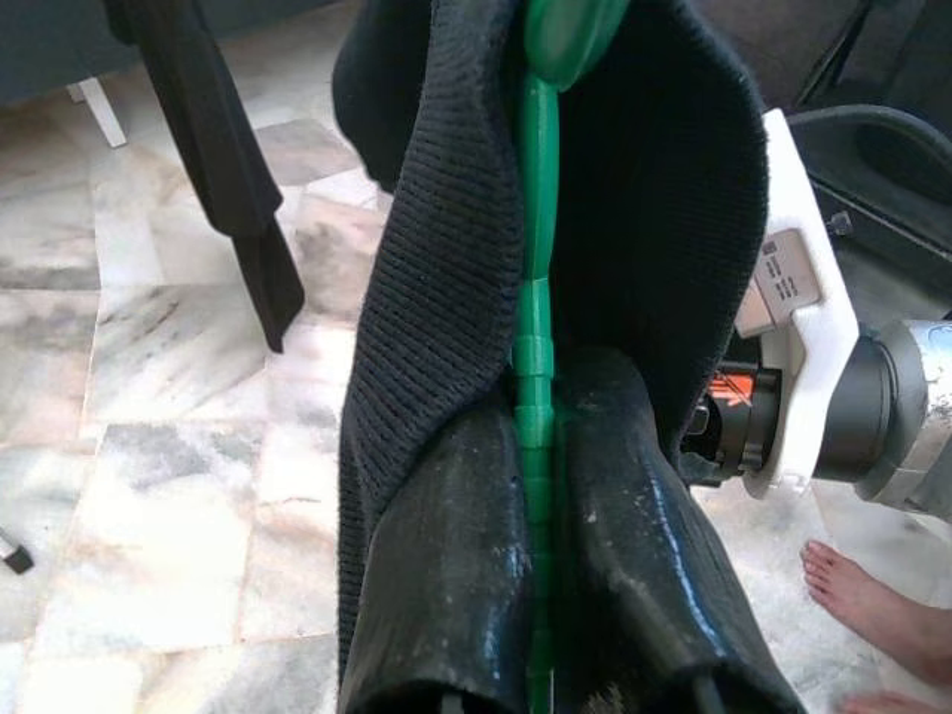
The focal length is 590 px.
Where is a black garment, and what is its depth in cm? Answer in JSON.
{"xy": [206, 118], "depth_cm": 81.1}
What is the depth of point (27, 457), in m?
0.939
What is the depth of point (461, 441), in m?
0.066
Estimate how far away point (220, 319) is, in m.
1.114
